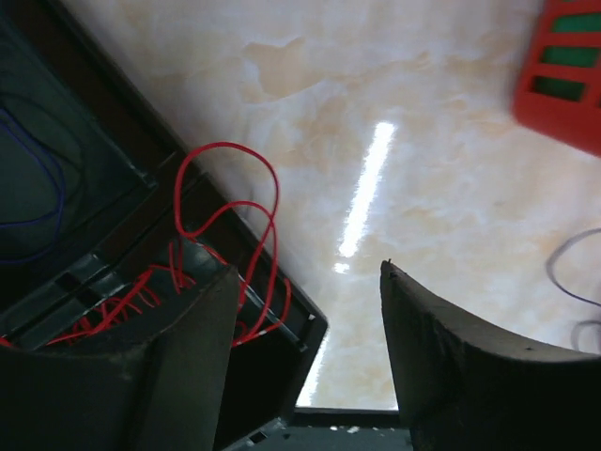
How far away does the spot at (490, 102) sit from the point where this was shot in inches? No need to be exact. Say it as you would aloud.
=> Nine inches.
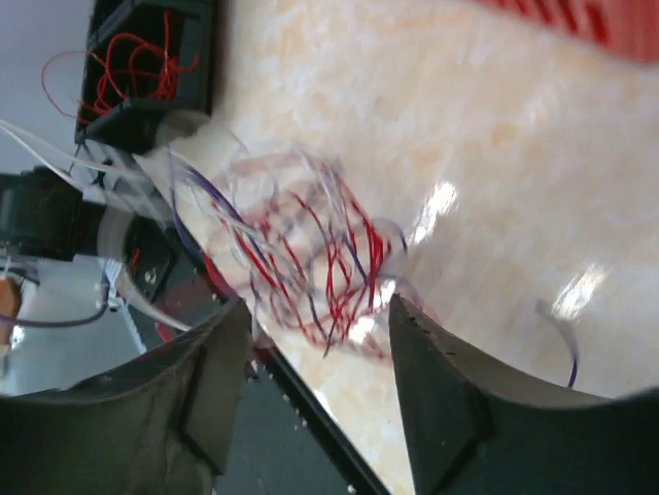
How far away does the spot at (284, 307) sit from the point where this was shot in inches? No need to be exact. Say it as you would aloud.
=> Thirteen inches.
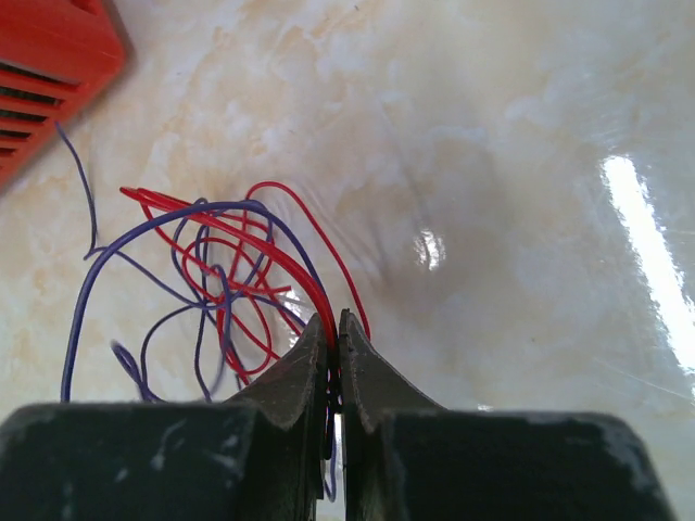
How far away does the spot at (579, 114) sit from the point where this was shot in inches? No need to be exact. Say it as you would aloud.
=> Five inches.
